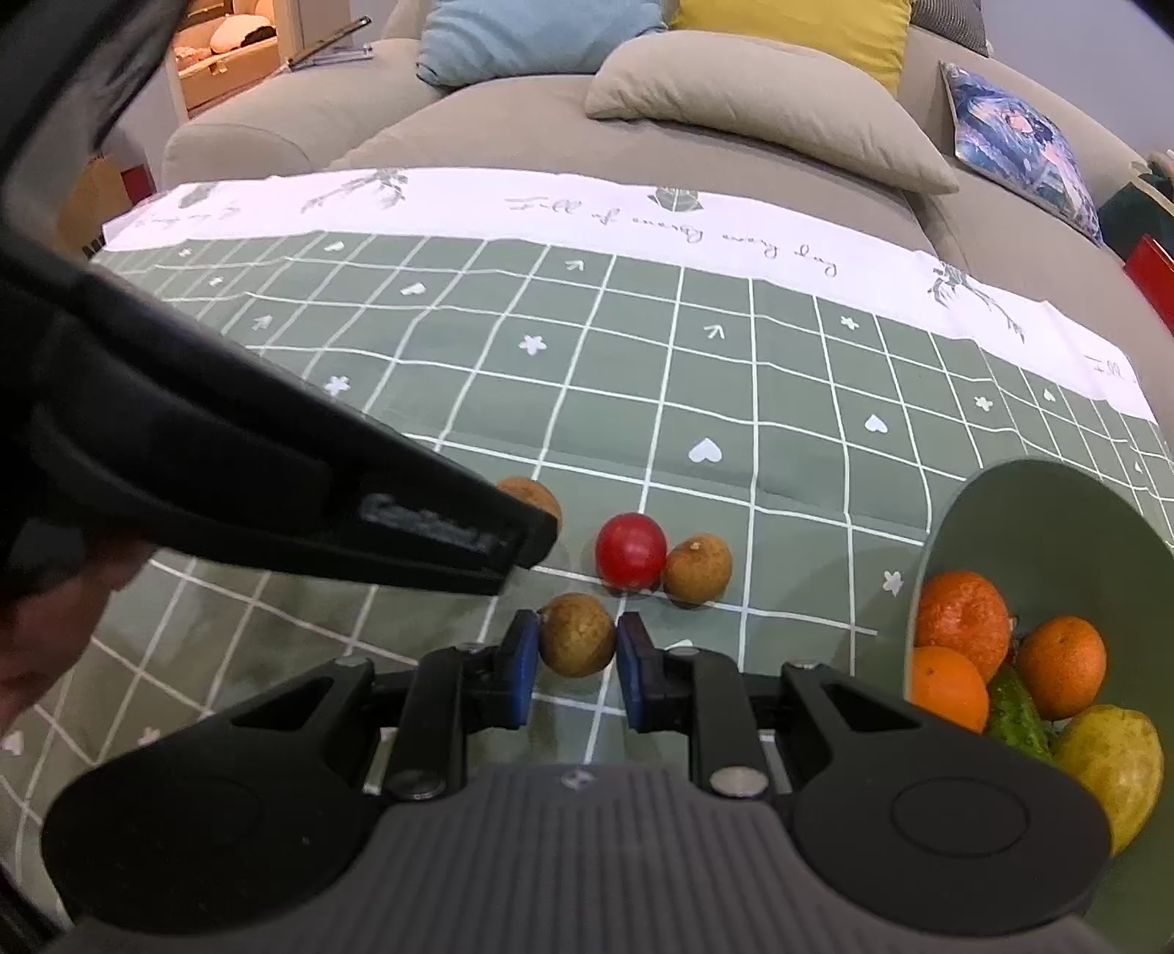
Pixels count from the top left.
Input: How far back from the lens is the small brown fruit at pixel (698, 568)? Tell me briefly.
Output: The depth is 19.2 cm.
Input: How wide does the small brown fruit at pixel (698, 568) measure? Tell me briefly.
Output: It measures about 2.5 cm.
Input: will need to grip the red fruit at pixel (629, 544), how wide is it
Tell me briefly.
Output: Close to 2.6 cm.
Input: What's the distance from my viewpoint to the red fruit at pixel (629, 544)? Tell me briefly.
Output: 19.7 cm from the camera.
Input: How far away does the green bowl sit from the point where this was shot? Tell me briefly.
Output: I'd estimate 16.2 cm.
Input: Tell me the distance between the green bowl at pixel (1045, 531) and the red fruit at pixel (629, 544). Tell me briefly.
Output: Looks like 17.4 cm.
